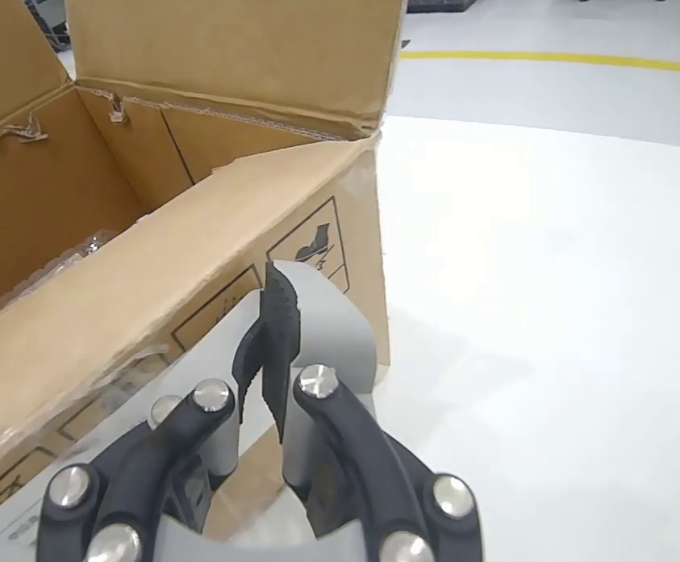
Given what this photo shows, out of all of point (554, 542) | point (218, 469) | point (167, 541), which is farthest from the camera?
point (554, 542)

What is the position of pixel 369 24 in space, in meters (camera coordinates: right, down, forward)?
(0.010, -0.090, 0.141)

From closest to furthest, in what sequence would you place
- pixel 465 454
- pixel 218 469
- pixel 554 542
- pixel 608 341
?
pixel 218 469, pixel 554 542, pixel 465 454, pixel 608 341

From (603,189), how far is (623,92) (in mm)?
1662

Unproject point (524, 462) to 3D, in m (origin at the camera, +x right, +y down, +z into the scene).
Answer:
(0.095, 0.095, 0.212)

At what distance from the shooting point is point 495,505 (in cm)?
20.0

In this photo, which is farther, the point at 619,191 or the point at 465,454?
the point at 619,191

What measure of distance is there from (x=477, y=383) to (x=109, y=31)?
308 millimetres

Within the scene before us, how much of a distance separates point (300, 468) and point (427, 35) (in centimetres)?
262.6

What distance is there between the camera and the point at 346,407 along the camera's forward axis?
81 millimetres

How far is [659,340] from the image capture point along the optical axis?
0.814 feet

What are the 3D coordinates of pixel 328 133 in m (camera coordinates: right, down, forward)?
(-0.006, -0.060, 0.162)

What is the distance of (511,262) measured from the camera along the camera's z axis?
30.2 cm

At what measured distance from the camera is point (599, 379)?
237 mm

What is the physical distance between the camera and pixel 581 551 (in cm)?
18.4

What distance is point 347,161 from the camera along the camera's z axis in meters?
0.142

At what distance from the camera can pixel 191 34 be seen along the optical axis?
183mm

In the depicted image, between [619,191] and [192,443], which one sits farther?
[619,191]

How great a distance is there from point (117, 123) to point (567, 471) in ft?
1.130

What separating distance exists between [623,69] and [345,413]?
219.6 cm

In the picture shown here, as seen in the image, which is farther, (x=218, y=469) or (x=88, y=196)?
(x=88, y=196)

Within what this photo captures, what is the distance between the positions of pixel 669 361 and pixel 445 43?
7.624 feet

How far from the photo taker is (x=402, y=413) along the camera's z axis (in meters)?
0.237
